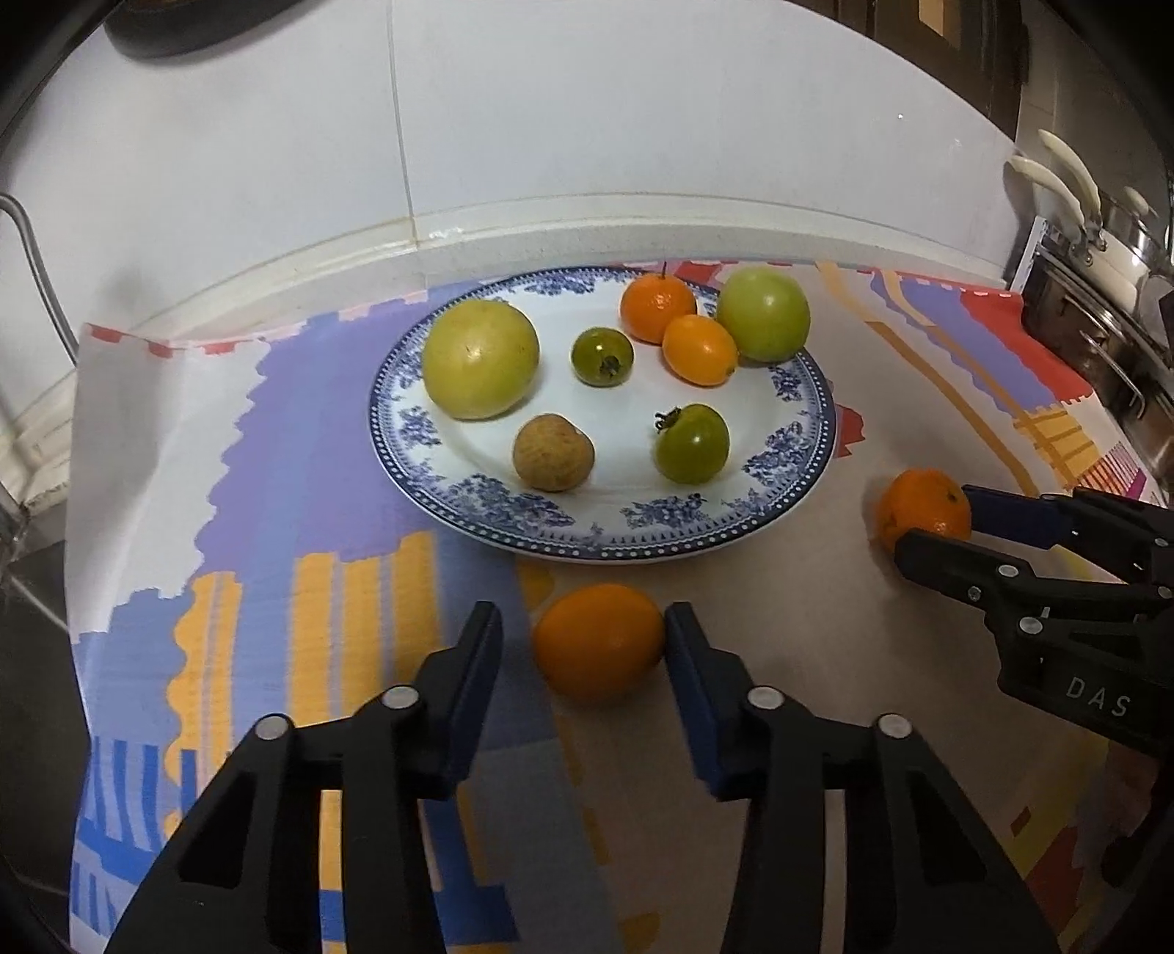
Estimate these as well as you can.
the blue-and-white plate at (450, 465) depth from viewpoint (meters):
0.164
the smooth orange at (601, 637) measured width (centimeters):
3.4
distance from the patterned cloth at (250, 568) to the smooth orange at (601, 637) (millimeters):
143
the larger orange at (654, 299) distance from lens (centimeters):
21.1
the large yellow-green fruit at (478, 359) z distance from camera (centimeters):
16.1
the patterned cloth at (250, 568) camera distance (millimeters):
144
